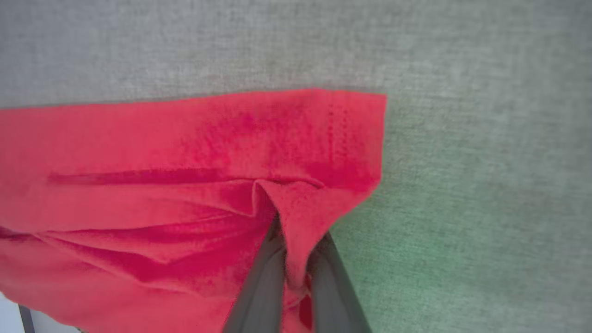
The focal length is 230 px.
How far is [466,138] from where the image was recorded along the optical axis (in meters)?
0.078

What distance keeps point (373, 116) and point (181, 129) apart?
3.05 inches

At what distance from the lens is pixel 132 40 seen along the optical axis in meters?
0.098

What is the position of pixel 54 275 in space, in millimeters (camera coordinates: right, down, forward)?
(-143, 66, 127)

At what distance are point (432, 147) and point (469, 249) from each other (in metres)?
0.043

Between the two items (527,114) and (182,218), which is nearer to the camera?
(527,114)

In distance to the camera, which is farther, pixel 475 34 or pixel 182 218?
pixel 182 218

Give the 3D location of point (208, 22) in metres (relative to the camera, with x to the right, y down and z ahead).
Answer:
(-0.035, -0.056, 0.089)

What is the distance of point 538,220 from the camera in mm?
78

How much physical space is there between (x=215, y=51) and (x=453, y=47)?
87 millimetres

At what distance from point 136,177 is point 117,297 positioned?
0.245 ft

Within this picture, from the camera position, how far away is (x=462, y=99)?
0.076 metres

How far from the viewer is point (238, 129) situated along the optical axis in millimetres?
90

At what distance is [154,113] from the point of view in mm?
98

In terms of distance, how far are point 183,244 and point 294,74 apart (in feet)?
0.290

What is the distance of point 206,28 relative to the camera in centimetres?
9.0

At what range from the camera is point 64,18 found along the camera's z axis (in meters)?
0.104

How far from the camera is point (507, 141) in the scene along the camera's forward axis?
0.249 feet

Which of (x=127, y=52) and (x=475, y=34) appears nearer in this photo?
(x=475, y=34)

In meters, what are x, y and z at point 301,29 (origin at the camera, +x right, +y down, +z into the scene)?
(0.002, -0.050, 0.083)
